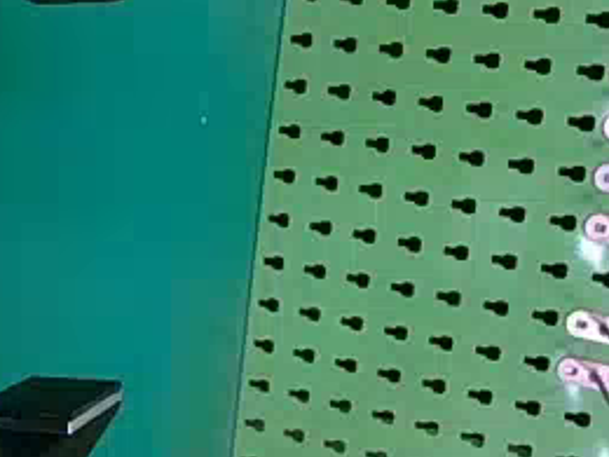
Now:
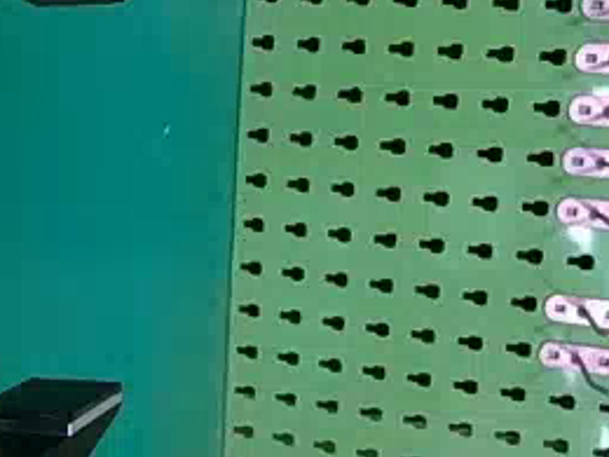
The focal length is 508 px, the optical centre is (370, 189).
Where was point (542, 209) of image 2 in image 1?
[570, 224]
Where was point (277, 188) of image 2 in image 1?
[305, 185]
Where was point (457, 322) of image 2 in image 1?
[477, 331]
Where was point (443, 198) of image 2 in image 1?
[471, 205]
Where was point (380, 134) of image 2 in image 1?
[412, 138]
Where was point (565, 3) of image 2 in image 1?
[606, 19]
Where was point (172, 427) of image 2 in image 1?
[187, 415]
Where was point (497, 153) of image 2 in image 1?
[528, 165]
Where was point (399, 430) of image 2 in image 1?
[410, 434]
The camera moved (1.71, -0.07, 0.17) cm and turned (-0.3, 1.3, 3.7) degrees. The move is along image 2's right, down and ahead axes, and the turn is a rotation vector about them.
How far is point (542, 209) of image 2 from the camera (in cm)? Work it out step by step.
Match in image 1: (570, 224)
Lens distortion: small
With the camera's turn undone = (570, 224) rotated by (0.3, -1.3, -3.7) degrees = (558, 209)
Shift in x = 558 - 542 = 16 px
Pixels from centre = 558 - 370 = 188 px
Depth = (focal length * move right - pixels from centre * move ahead) / shift = (508 * 1.71 - 188 * 0.17) / 16 = (868.68 - 31.96) / 16 = 836.72 / 16 = 52.3 cm
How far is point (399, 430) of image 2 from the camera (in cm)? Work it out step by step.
Match in image 1: (410, 434)
Lens distortion: small
With the camera's turn undone = (410, 434) rotated by (0.3, -1.3, -3.7) degrees = (414, 428)
Shift in x = 414 - 399 = 15 px
Pixels from centre = 414 - 370 = 44 px
Depth = (focal length * move right - pixels from centre * move ahead) / shift = (508 * 1.71 - 44 * 0.17) / 15 = (868.68 - 7.48) / 15 = 861.2 / 15 = 57.4 cm
